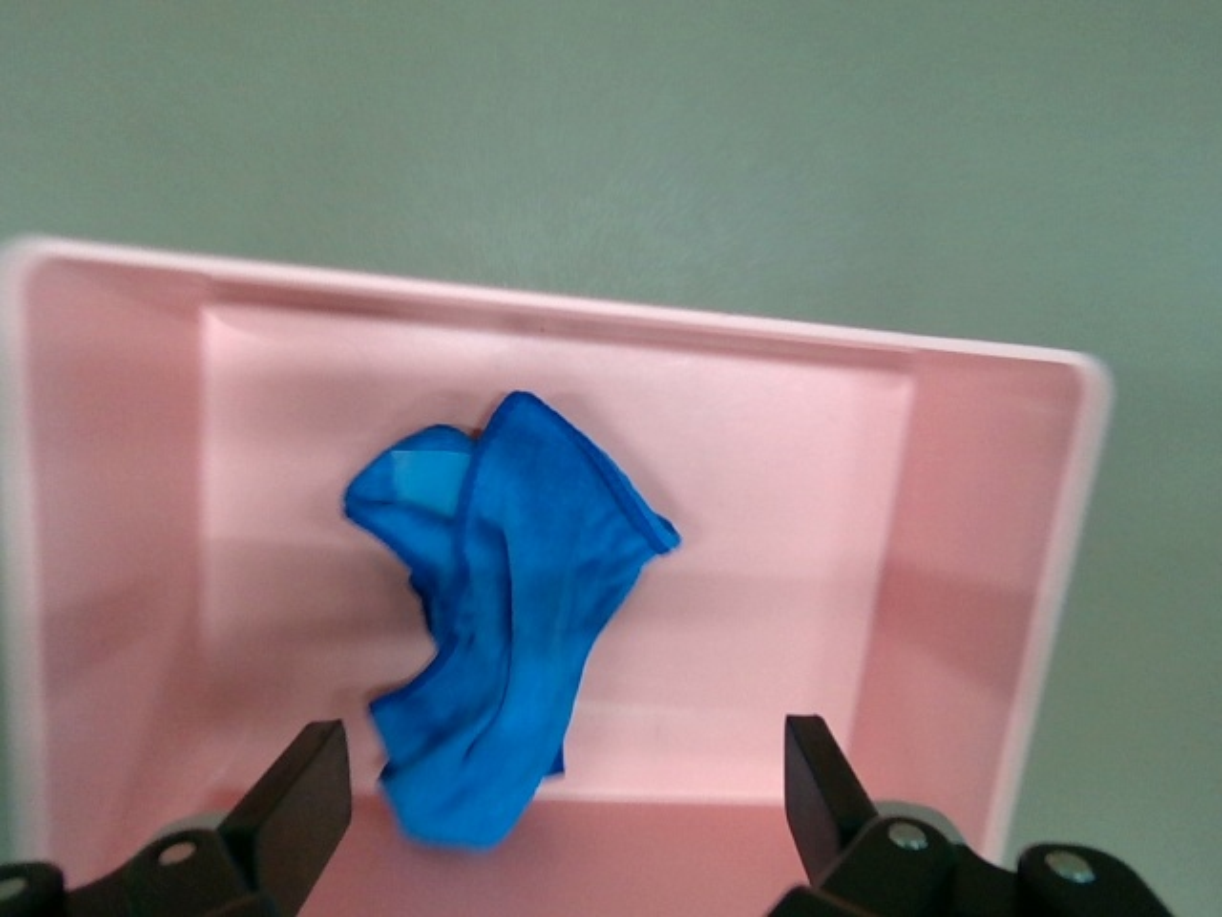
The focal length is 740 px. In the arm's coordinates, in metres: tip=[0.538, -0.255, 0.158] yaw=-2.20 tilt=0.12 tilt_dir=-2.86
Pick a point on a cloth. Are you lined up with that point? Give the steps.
Cloth: pixel (506, 612)
Spot straight below the gripper: (553, 551)
Error right in the image ≈ -0.019 m
Error up in the image ≈ -0.022 m
Image right, in the arm's axes = (cos(yaw), sin(yaw)) = (cos(-2.20), sin(-2.20)) = (-0.589, -0.808)
Image up, in the arm's axes = (-sin(yaw), cos(yaw)) = (0.808, -0.589)
Move = error right * image right + error up * image up = -0.019 * (-0.589, -0.808) + (-0.022) * (0.808, -0.589) = (-0.007, 0.028) m
New position = tip + move = (0.538, -0.255) + (-0.007, 0.028) = (0.531, -0.227) m
Length of the move = sqrt((-0.007)^2 + 0.028^2) = 0.029 m
Lined up (within 0.02 m)? 0.029 >= 0.02, so no
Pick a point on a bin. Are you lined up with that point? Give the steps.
Bin: pixel (955, 537)
Spot straight below the gripper: (553, 551)
Error right in the image ≈ 0.159 m
Error up in the image ≈ 0.003 m
Image right, in the arm's axes = (cos(yaw), sin(yaw)) = (cos(-2.20), sin(-2.20)) = (-0.589, -0.808)
Image up, in the arm's axes = (-sin(yaw), cos(yaw)) = (0.808, -0.589)
Move = error right * image right + error up * image up = 0.159 * (-0.589, -0.808) + 0.003 * (0.808, -0.589) = (-0.091, -0.130) m
New position = tip + move = (0.538, -0.255) + (-0.091, -0.130) = (0.447, -0.385) m
Length of the move = sqrt((-0.091)^2 + (-0.130)^2) = 0.159 m
Lined up (within 0.02 m)? 0.159 >= 0.02, so no
